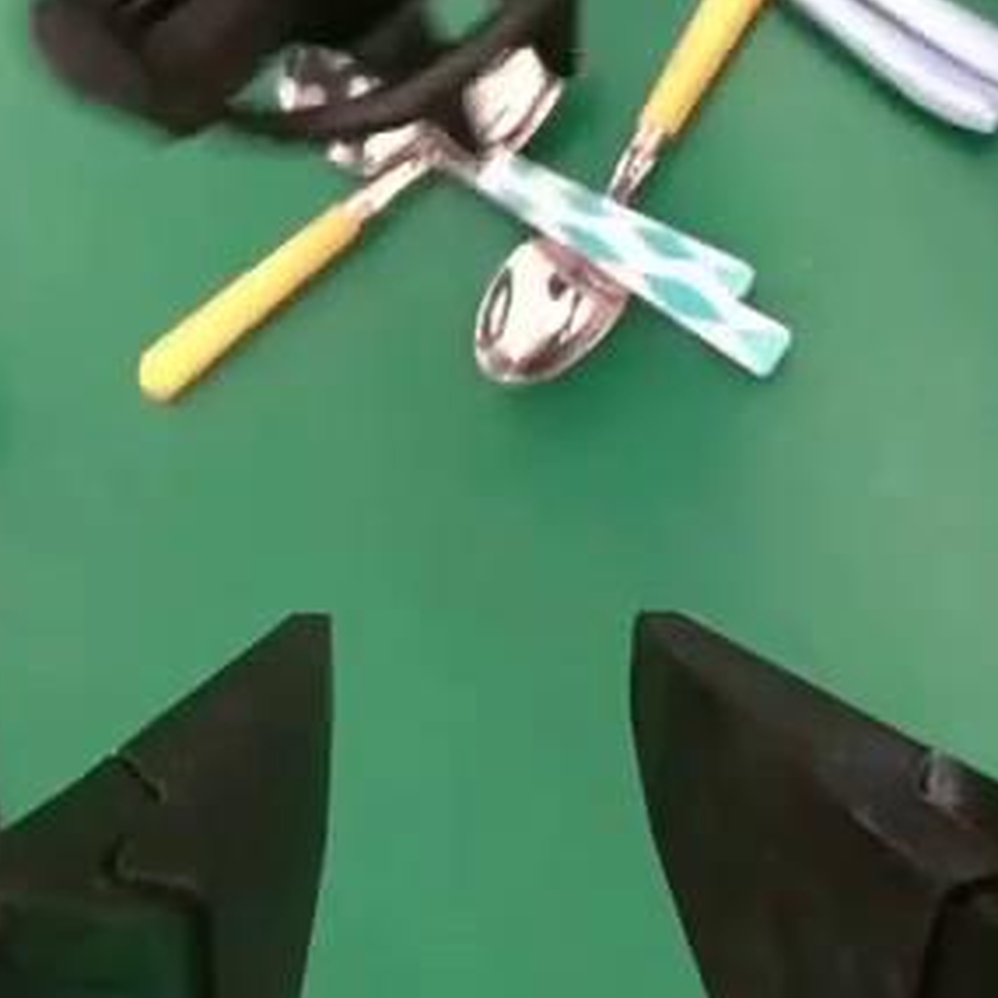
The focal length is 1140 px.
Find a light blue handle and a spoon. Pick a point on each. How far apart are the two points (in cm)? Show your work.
Light blue handle: at (681, 274), depth: about 34.1 cm
Spoon: at (555, 302), depth: about 34.8 cm
Gap across the image: about 3.8 cm
Depth gap = 34.8 - 34.1 = 0.7 cm
Total distance = sqrt(gap across the image^2 + depth gap^2) = sqrt(3.8^2 + 0.7^2) = 3.9 cm
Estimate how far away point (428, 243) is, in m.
0.388
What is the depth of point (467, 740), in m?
0.346
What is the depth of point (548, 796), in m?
0.334
